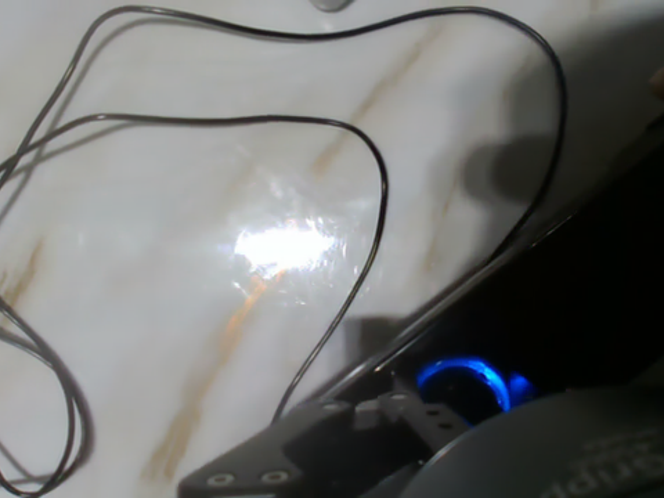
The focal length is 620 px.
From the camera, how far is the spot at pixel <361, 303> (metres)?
0.269 m
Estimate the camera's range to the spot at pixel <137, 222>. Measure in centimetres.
27.4 cm
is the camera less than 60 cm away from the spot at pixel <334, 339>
Yep
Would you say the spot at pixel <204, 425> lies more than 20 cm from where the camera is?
Yep
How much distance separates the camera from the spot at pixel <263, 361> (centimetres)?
27.3 cm
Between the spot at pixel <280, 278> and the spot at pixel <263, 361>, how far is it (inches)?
1.5 in
